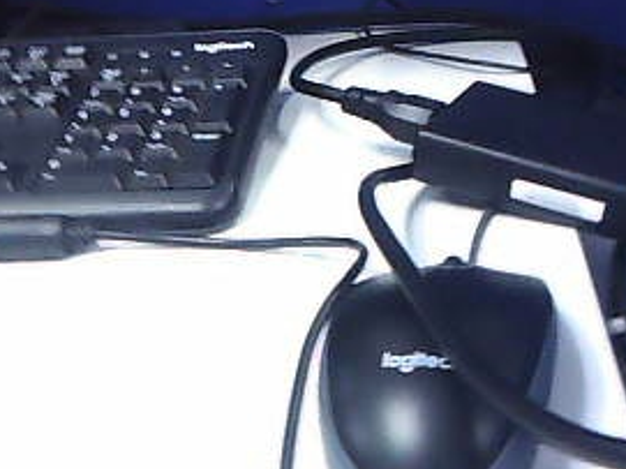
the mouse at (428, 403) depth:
10.1 inches
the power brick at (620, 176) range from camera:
14.7 inches
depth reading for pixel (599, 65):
23.1 inches
